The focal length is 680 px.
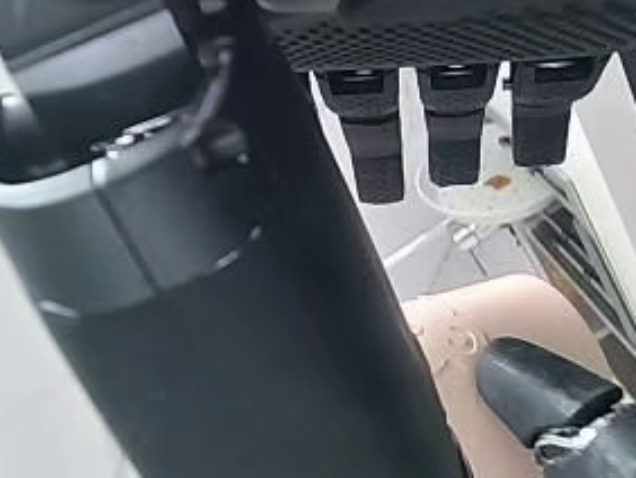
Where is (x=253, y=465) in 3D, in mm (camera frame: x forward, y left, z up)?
(71, 7, -23)

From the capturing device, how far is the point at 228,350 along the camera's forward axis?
64 millimetres

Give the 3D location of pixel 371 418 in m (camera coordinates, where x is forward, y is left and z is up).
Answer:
(0.072, -0.006, -0.019)

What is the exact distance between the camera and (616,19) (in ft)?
0.215

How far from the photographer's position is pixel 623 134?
44.2 cm

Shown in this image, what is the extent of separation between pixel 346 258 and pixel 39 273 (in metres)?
0.028

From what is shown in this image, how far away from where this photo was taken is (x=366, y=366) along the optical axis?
0.070 meters

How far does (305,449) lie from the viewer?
0.070 meters

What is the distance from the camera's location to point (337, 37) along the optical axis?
83 mm

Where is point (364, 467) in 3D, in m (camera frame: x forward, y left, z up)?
(0.073, -0.005, -0.025)

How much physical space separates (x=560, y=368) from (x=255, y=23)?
0.143 meters

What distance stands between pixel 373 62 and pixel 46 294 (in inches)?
2.37

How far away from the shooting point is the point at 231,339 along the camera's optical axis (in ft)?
0.208

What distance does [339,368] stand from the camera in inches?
2.69

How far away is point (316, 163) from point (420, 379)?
0.099 ft

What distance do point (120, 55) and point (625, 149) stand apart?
1.494 feet

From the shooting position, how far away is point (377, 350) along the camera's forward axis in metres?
0.072

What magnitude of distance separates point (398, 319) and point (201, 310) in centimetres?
2.5
